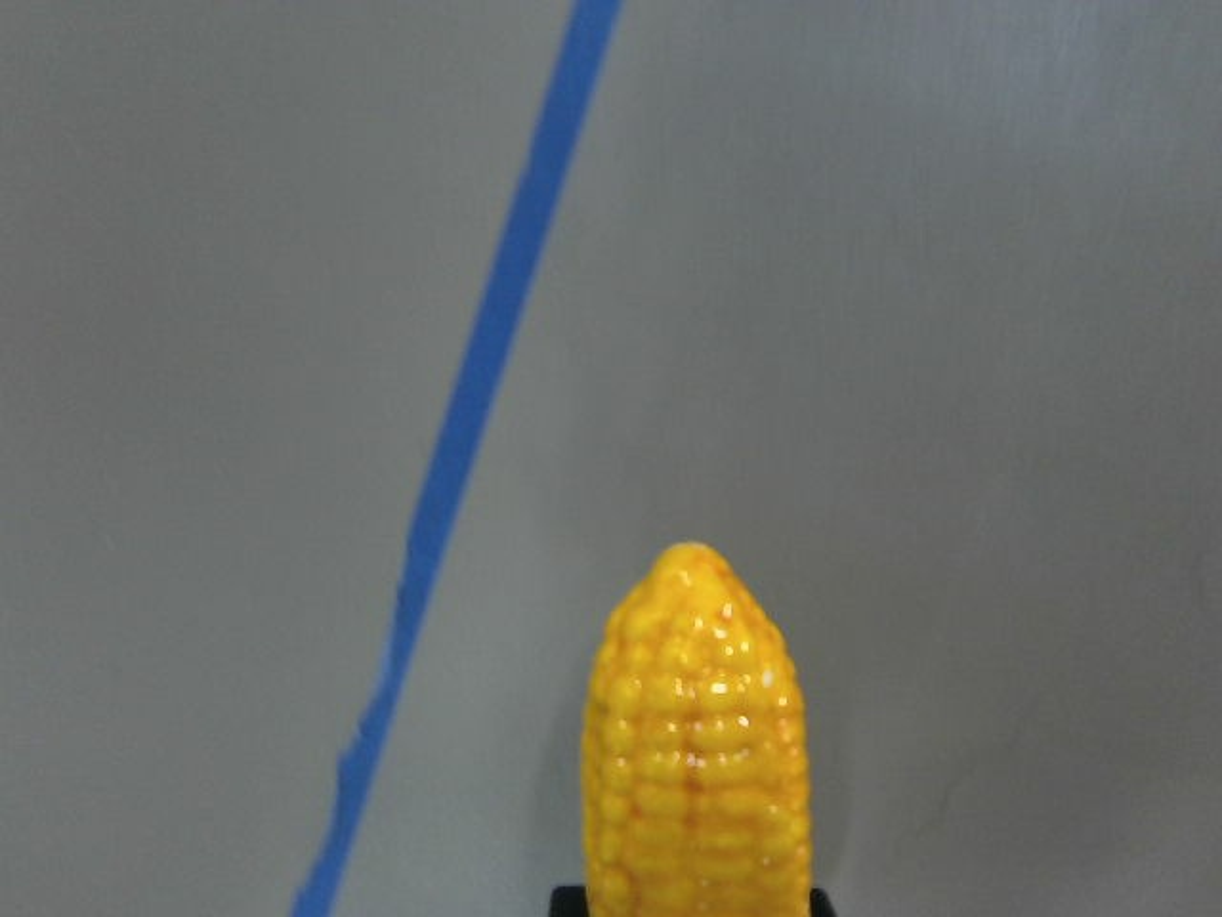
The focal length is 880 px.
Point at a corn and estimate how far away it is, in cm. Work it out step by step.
Position in the image: (694, 736)
Opposite edges: (583, 730), (802, 730)
Span in the image = 802 − 583 = 219 px
Actual span ≈ 3.7 cm
Distance from the camera = focal length × actual span ÷ span in the image = 880 × 3.7 ÷ 219 = 14.9 cm
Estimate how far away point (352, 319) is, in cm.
23.3
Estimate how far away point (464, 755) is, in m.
0.238
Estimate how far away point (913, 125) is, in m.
0.206
